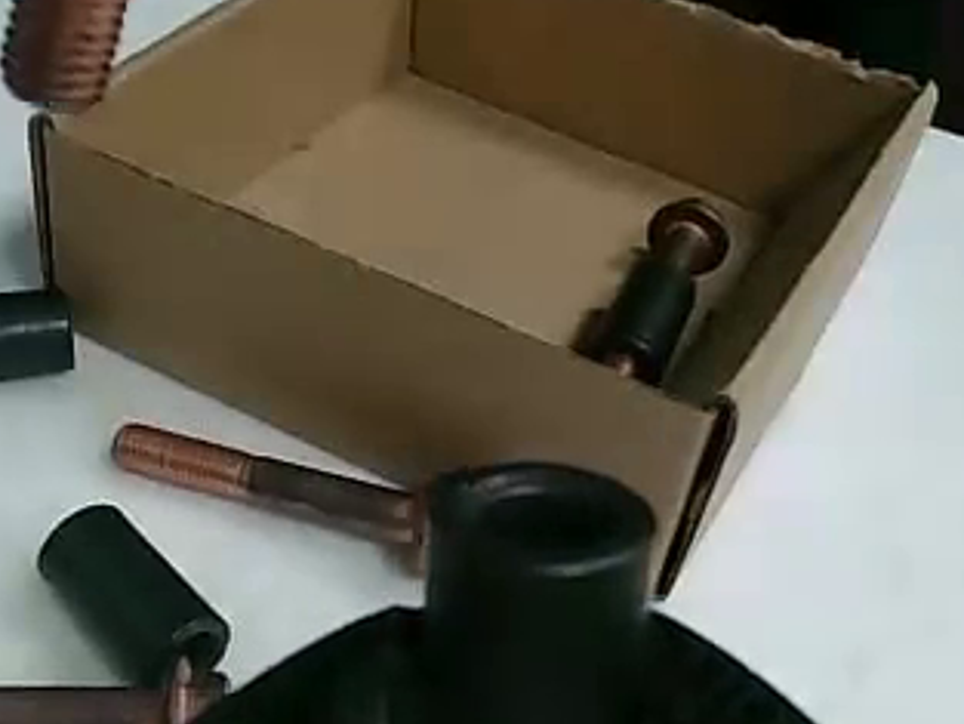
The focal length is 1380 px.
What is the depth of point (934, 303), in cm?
37.4
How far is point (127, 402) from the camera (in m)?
0.299
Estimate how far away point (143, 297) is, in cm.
29.7
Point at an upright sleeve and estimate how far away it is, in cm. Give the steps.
Location: (525, 691)
Edges: (433, 688), (630, 694)
Apparent size = √((630 − 433)² + (694 − 688)²) = 197 px
Physical size ≈ 1.8 cm
Distance = focal length × physical size / apparent size = 1380 × 1.8 / 197 = 12.6 cm
